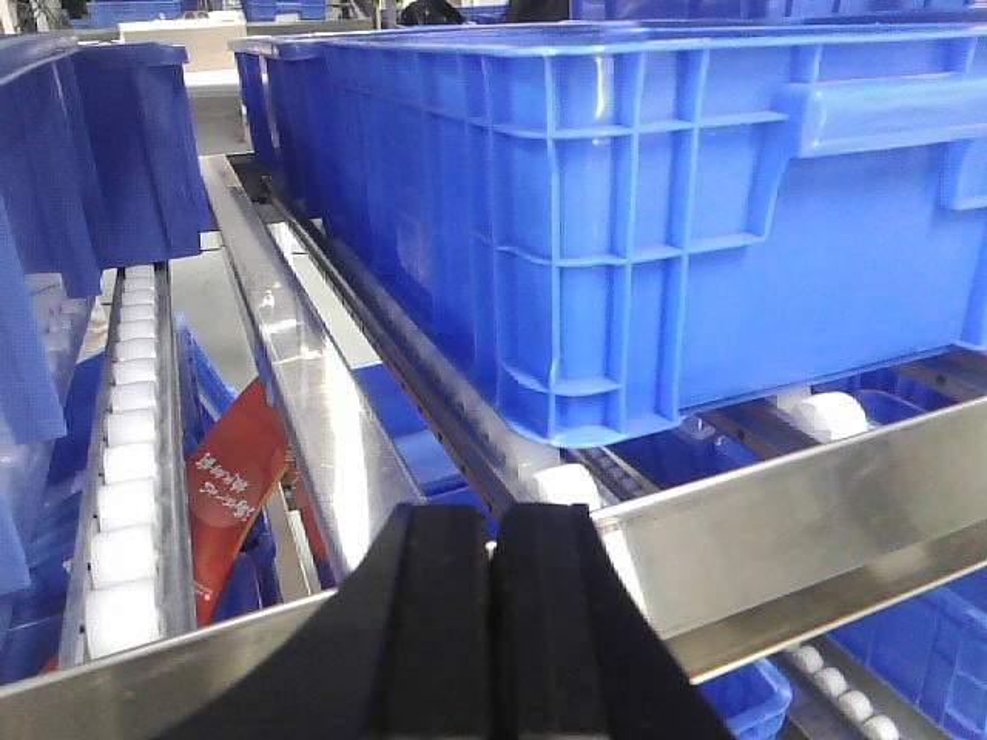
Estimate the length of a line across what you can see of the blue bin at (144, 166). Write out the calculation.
Physical size ≈ 17.2 cm
Edge pixels: (129, 44), (157, 259)
Size in pixels = √((157 − 129)² + (259 − 44)²) = 217 px
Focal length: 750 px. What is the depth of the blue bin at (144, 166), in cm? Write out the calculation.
Distance = focal length × physical size / size in pixels = 750 × 17.2 / 217 = 59.4 cm
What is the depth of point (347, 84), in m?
0.52
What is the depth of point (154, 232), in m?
0.64
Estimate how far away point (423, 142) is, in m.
0.40
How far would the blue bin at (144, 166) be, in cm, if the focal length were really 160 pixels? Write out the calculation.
Distance = focal length × physical size / size in pixels = 160 × 17.2 / 217 = 12.7 cm
